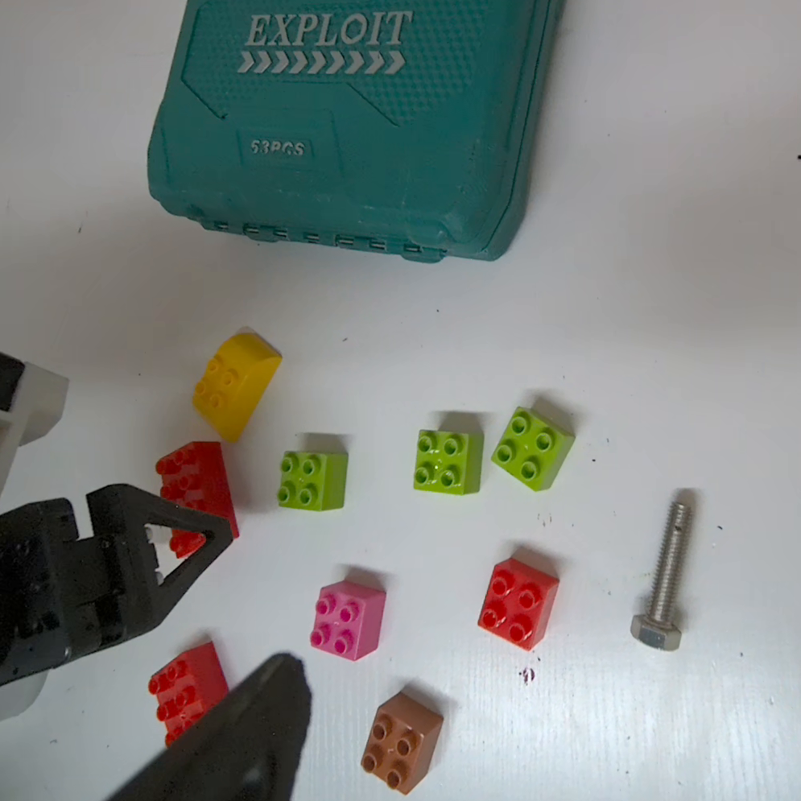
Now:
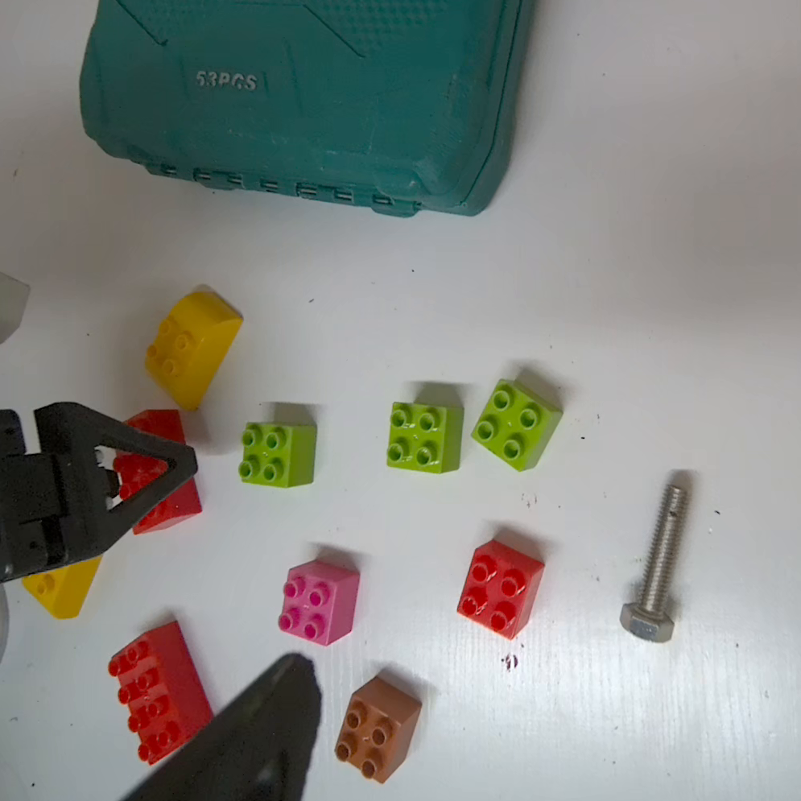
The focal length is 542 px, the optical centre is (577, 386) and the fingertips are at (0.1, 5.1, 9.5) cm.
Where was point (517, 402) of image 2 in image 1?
[533, 427]
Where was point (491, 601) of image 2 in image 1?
[509, 615]
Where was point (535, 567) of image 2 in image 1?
[551, 583]
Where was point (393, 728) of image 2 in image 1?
[416, 739]
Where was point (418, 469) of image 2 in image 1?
[442, 491]
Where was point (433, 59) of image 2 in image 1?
[459, 127]
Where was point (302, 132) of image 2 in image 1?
[343, 190]
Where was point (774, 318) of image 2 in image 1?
[768, 343]
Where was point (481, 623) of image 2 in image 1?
[500, 635]
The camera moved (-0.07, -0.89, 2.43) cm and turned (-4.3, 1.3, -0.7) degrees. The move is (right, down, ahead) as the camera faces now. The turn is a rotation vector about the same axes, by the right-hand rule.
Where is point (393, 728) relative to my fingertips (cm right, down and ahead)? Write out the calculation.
Match in image 1: (416, 739)
Lens distortion: small
Without the rotation = (416, 739) rotated by (4.3, -1.3, 0.7) degrees = (406, 684)
Shift in y = 684 - 728 = -44 px
Pixels from centre = 684 - 386 = 298 px
Depth = (focal length · move down - pixels from centre · move ahead) / shift = (542 · (-0.89) - 298 · 2.43) / (-44) = (-482.38 - 724.14) / (-44) = -1206.52 / (-44) = 27.4 cm
Right of the camera ≈ -9.4 cm
Down from the camera ≈ 16.2 cm
From the fingertips = (right, down, depth) - fingertips = (-9.4, 16.2, 27.4) - (0.1, 5.1, 9.5) = (-9.5, 11.1, 17.9) cm
Between the fingers? no
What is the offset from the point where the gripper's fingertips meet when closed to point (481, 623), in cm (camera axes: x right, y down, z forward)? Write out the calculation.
Match in image 1: (500, 635)
Lens distortion: small
Without the rotation = (500, 635) rotated by (4.3, -1.3, 0.7) degrees = (487, 587)
Shift in y = 587 - 623 = -36 px
Pixels from centre = 587 - 386 = 201 px
Depth = (focal length · move down - pixels from centre · move ahead) / shift = (542 · (-0.89) - 201 · 2.43) / (-36) = (-482.38 - 488.43) / (-36) = -970.81 / (-36) = 27.0 cm
Right of the camera ≈ -4.8 cm
Down from the camera ≈ 11.0 cm
From the fingertips = (right, down, depth) - fingertips = (-4.8, 11.0, 27.0) - (0.1, 5.1, 9.5) = (-4.9, 5.9, 17.5) cm
Between the fingers? no
